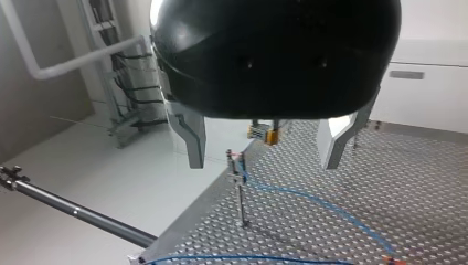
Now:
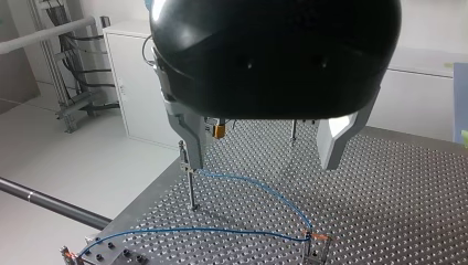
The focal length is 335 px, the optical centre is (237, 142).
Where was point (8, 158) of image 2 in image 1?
[65, 174]
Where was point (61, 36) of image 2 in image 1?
[113, 56]
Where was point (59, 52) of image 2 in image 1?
[111, 71]
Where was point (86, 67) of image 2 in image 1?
[136, 85]
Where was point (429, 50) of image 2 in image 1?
out of view
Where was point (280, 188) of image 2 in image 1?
[342, 202]
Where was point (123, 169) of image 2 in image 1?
[171, 183]
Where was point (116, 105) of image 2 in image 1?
[165, 120]
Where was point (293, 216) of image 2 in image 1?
[359, 236]
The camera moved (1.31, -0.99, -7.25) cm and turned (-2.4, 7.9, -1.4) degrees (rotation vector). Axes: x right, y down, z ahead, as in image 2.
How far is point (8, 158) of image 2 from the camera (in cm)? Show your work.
Same point in image 1: (65, 174)
Lens distortion: small
Without the rotation = (65, 174) rotated by (2.4, -7.9, 1.4) degrees = (2, 157)
Shift in x = 2 - 8 = -6 px, too small to triangulate
Depth by eye ≈ 205.5 cm
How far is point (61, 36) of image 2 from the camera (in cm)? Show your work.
Same point in image 1: (113, 56)
Lens distortion: small
Without the rotation = (113, 56) rotated by (2.4, -7.9, 1.4) degrees = (58, 31)
Shift in y = 31 - 36 = -5 px, too small to triangulate
Depth by eye ≈ 209.3 cm
